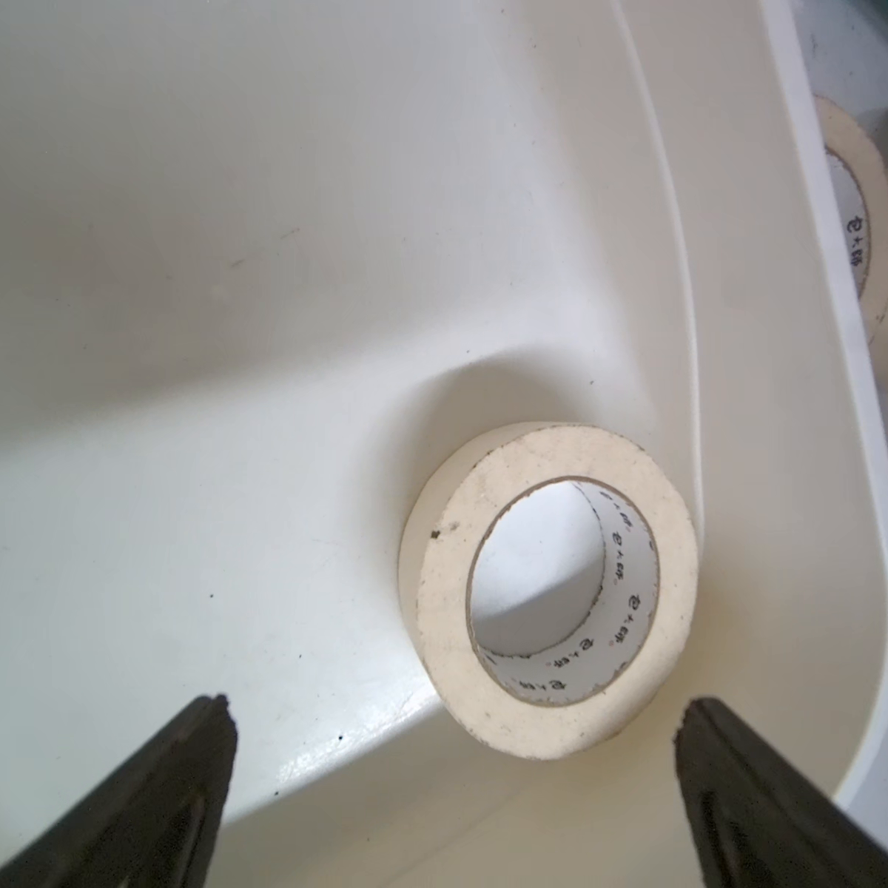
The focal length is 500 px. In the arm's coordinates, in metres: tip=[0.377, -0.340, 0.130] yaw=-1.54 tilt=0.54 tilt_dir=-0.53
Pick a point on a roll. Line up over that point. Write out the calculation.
Roll: pixel (546, 701)
Going straight down, the gripper lands at: (376, 572)
Offset right in the picture: about 0.057 m
Offset up in the picture: about -0.041 m
Picture right, in the arm's axes = (cos(yaw), sin(yaw)) = (cos(-1.54), sin(-1.54)) = (0.031, -1.000)
Picture up, in the arm's axes = (-sin(yaw), cos(yaw)) = (1.000, 0.031)
Move = offset right * picture right + offset up * picture up = 0.057 * (0.031, -1.000) + (-0.041) * (1.000, 0.031) = (-0.039, -0.058) m
Target = tip + move = (0.377, -0.340) + (-0.039, -0.058) = (0.338, -0.398) m
Length of the move = sqrt((-0.039)^2 + (-0.058)^2) = 0.070 m
Lined up before the move (within 0.02 m)? 0.070 >= 0.02, so no
